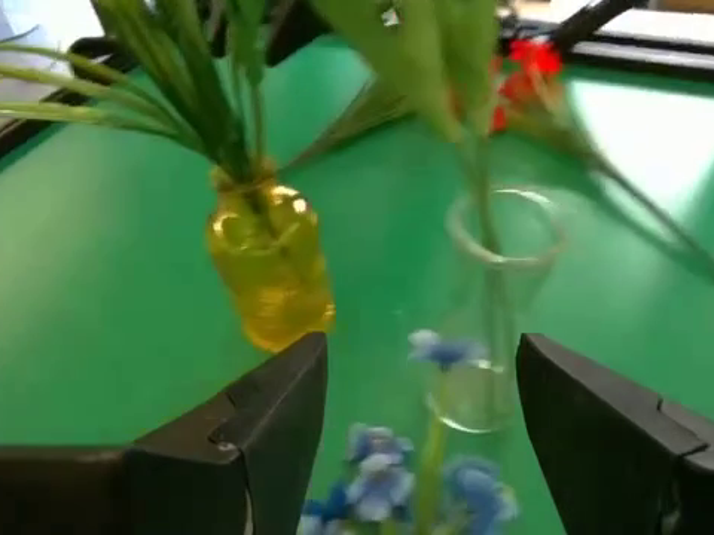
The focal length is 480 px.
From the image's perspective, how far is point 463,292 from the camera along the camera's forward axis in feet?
1.20

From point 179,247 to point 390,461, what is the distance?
0.25 meters

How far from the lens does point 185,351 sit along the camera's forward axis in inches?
13.50

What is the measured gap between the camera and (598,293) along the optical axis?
358 mm

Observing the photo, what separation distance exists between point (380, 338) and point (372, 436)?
0.241ft

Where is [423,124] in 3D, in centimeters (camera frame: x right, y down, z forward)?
(7.1, -15.3, 51.3)

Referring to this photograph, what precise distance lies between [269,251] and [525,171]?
0.28m

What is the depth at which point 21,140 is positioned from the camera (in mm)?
525

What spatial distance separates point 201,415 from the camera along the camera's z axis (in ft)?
0.22

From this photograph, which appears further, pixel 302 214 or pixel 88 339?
pixel 88 339

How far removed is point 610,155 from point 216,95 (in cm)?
38.8

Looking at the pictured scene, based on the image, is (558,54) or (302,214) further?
(558,54)

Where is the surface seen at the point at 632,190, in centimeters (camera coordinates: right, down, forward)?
(24.0, -6.7, 41.3)

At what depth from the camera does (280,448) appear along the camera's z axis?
0.07m

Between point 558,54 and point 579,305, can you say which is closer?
point 579,305

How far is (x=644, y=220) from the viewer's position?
0.40 meters

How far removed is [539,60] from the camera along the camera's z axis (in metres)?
0.49
